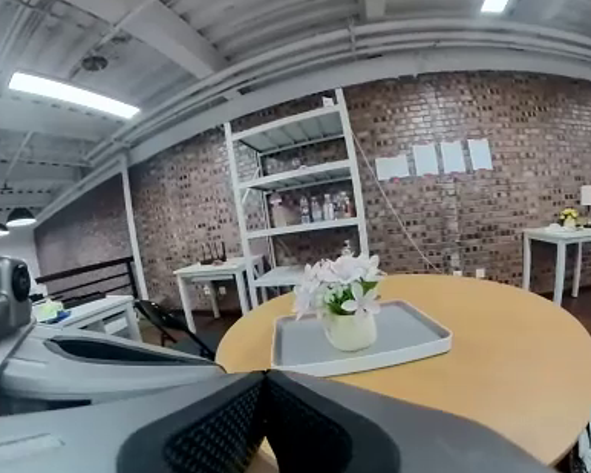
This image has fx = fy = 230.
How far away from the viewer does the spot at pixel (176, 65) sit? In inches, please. approx. 79.8 inches
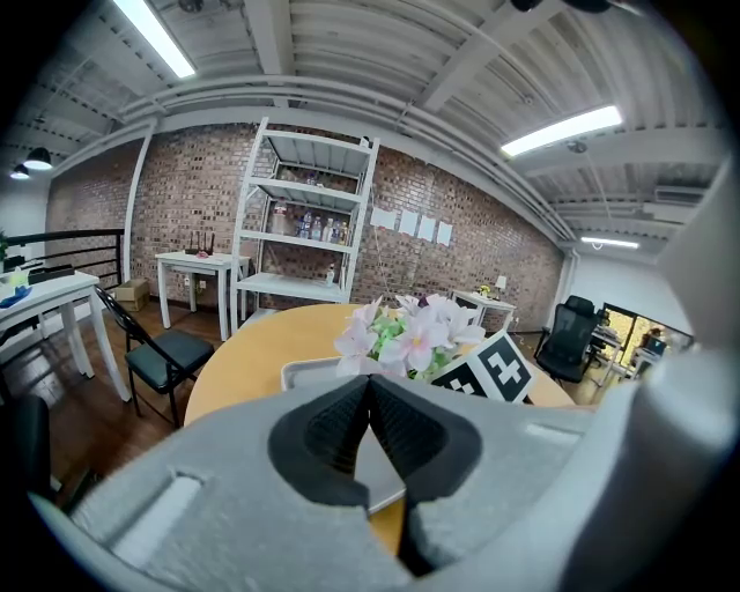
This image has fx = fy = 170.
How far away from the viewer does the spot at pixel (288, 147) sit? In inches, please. approx. 47.3 inches
